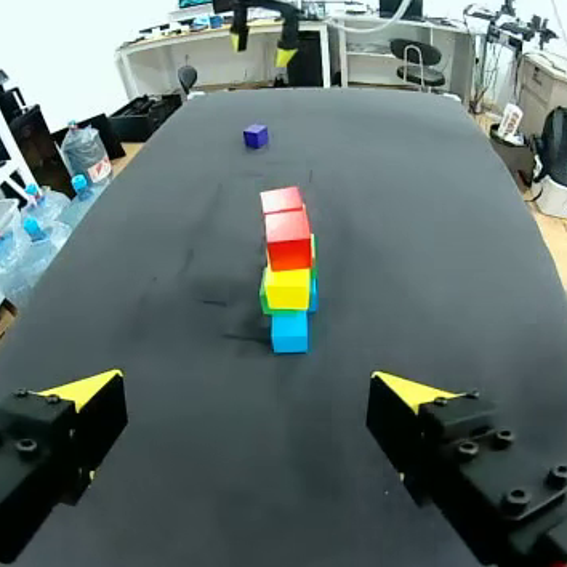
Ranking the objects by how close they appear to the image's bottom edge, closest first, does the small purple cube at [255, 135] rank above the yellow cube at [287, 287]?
no

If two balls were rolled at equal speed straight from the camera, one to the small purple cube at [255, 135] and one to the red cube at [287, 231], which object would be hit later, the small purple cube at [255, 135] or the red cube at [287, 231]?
the small purple cube

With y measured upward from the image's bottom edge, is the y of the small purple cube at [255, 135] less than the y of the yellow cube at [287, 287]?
no

